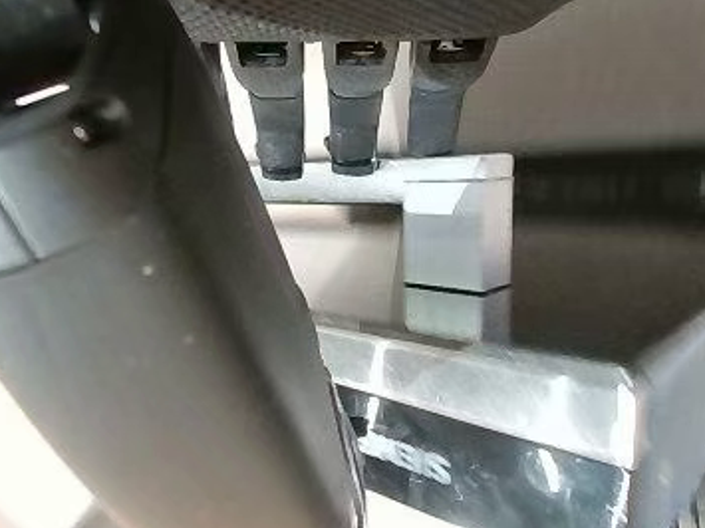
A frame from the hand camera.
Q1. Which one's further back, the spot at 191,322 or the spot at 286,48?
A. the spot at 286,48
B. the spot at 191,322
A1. A.

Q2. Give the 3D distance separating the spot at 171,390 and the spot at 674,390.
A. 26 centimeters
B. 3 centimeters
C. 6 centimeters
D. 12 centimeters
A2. D.

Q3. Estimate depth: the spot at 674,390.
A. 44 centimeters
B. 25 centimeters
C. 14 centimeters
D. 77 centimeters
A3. C.

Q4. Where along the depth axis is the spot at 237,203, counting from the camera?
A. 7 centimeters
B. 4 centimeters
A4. A.

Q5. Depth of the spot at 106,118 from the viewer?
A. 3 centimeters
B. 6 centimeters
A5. B.

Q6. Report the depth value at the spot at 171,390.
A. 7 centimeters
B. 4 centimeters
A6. A.

